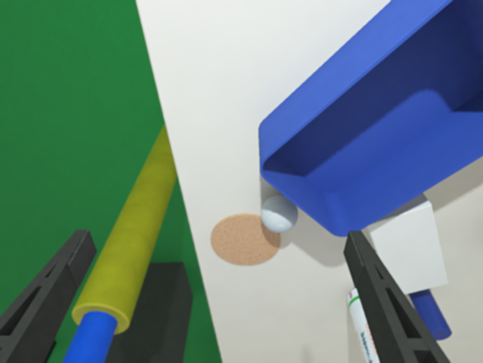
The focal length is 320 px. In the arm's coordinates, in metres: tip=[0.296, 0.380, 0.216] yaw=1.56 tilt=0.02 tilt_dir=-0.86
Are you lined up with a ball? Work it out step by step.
Ball: at (279, 214)
Where the gripper would land: (236, 78)
Offset right in the image: about 0.047 m
Offset up in the image: about -0.134 m
Image right, in the arm's axes = (cos(yaw), sin(yaw)) = (cos(1.56), sin(1.56)) = (0.011, 1.000)
Image up, in the arm's axes = (-sin(yaw), cos(yaw)) = (-1.000, 0.011)
Move = offset right * image right + offset up * image up = 0.047 * (0.011, 1.000) + (-0.134) * (-1.000, 0.011) = (0.135, 0.046) m
New position = tip + move = (0.296, 0.380) + (0.135, 0.046) = (0.431, 0.426) m
Length of the move = sqrt(0.135^2 + 0.046^2) = 0.143 m
Lined up (within 0.02 m)? 0.143 >= 0.02, so no
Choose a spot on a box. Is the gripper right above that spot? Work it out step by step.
Box: at (410, 246)
Where the gripper would land: (236, 78)
Offset right in the image: about 0.192 m
Offset up in the image: about -0.165 m
Image right, in the arm's axes = (cos(yaw), sin(yaw)) = (cos(1.56), sin(1.56)) = (0.011, 1.000)
Image up, in the arm's axes = (-sin(yaw), cos(yaw)) = (-1.000, 0.011)
Move = offset right * image right + offset up * image up = 0.192 * (0.011, 1.000) + (-0.165) * (-1.000, 0.011) = (0.167, 0.190) m
New position = tip + move = (0.296, 0.380) + (0.167, 0.190) = (0.463, 0.570) m
Length of the move = sqrt(0.167^2 + 0.190^2) = 0.253 m
Lined up (within 0.02 m)? 0.253 >= 0.02, so no
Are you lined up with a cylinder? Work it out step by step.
Cylinder: at (430, 314)
Where the gripper would land: (236, 78)
Offset right in the image: about 0.259 m
Offset up in the image: about -0.297 m
Image right, in the arm's axes = (cos(yaw), sin(yaw)) = (cos(1.56), sin(1.56)) = (0.011, 1.000)
Image up, in the arm's axes = (-sin(yaw), cos(yaw)) = (-1.000, 0.011)
Move = offset right * image right + offset up * image up = 0.259 * (0.011, 1.000) + (-0.297) * (-1.000, 0.011) = (0.300, 0.256) m
New position = tip + move = (0.296, 0.380) + (0.300, 0.256) = (0.596, 0.636) m
Length of the move = sqrt(0.300^2 + 0.256^2) = 0.394 m
Lined up (within 0.02 m)? 0.394 >= 0.02, so no
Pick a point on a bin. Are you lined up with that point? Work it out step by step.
Bin: at (381, 116)
Where the gripper would land: (236, 78)
Offset right in the image: about 0.142 m
Offset up in the image: about -0.034 m
Image right, in the arm's axes = (cos(yaw), sin(yaw)) = (cos(1.56), sin(1.56)) = (0.011, 1.000)
Image up, in the arm's axes = (-sin(yaw), cos(yaw)) = (-1.000, 0.011)
Move = offset right * image right + offset up * image up = 0.142 * (0.011, 1.000) + (-0.034) * (-1.000, 0.011) = (0.036, 0.142) m
New position = tip + move = (0.296, 0.380) + (0.036, 0.142) = (0.332, 0.522) m
Length of the move = sqrt(0.036^2 + 0.142^2) = 0.146 m
Lined up (within 0.02 m)? 0.146 >= 0.02, so no
